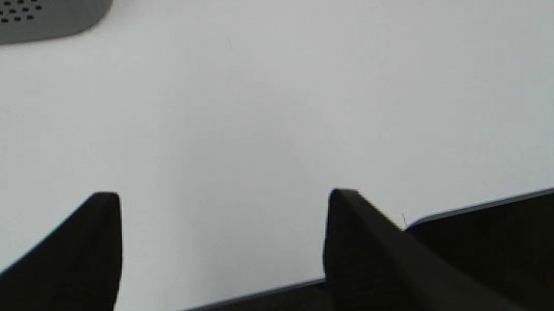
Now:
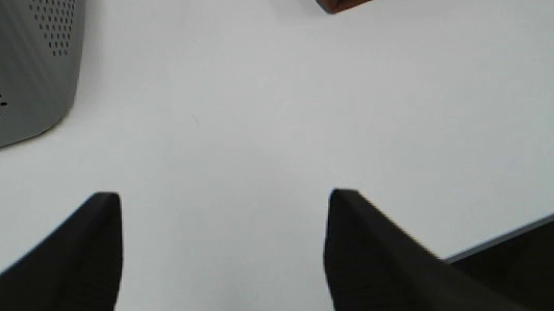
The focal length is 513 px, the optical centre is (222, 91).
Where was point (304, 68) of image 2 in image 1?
[347, 4]
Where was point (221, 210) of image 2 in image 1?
[245, 133]
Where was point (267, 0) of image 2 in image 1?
out of view
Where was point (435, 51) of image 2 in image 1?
[483, 7]
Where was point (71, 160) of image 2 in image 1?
[105, 62]
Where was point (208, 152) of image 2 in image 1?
[240, 75]
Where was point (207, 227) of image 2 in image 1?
[231, 146]
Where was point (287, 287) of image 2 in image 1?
[300, 212]
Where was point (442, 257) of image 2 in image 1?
[449, 207]
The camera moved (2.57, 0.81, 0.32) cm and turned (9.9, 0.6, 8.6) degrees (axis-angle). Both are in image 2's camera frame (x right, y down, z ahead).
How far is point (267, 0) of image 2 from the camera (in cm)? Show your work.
Same point in image 1: out of view, so can't triangulate
Depth ≈ 53.6 cm
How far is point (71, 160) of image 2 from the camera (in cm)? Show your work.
Same point in image 1: (105, 62)
Lens distortion: small
Without the rotation = (105, 62) rotated by (-9.9, -0.6, -8.6) degrees = (102, 169)
Shift in x = 102 − 71 = 31 px
Pixels from centre = 102 − 222 = -120 px
Depth = (focal length × move right − pixels from centre × move ahead) ÷ shift = (513 × 2.57 − (-120) × 0.32) ÷ 31 = (1318.41 − (-38.4)) ÷ 31 = 1356.81 ÷ 31 = 43.8 cm
